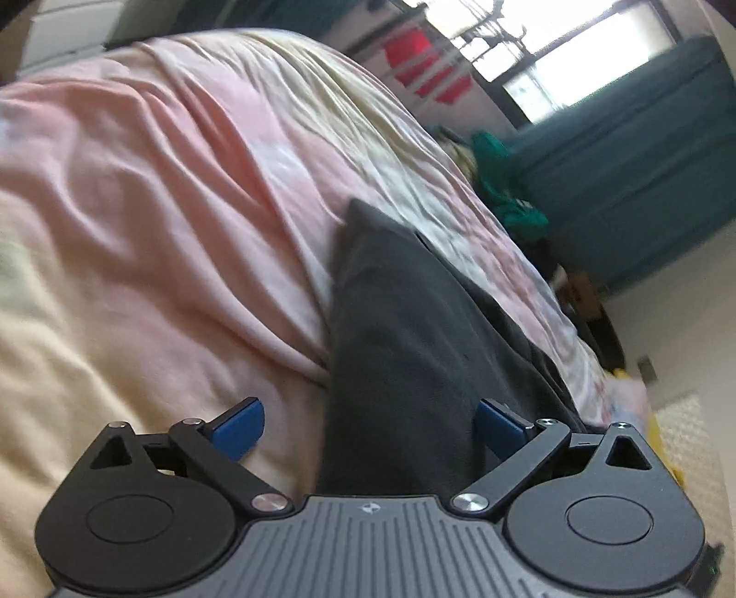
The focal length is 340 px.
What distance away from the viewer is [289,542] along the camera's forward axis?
0.051 meters

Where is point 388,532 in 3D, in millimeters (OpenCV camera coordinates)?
(3, 38, 55)

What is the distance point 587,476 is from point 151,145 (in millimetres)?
261

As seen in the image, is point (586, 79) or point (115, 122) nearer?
point (115, 122)

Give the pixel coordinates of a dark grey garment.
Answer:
(405,349)

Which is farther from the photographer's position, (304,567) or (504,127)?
(504,127)

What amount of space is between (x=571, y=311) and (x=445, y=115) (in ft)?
3.785

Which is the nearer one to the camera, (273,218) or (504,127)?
(273,218)

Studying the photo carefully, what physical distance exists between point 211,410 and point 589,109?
197.2 cm

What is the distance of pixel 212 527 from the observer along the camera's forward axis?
5.1cm

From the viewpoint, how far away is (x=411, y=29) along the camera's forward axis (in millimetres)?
934

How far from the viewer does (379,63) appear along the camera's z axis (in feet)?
3.459

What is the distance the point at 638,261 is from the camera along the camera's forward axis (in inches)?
69.72

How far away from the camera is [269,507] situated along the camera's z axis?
6.1 centimetres

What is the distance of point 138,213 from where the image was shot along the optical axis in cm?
14.6

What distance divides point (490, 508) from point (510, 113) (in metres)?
2.019

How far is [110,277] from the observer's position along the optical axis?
12.9 centimetres

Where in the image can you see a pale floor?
[680,299]

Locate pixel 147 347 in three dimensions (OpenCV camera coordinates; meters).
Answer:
(-0.104, 0.011, 0.133)
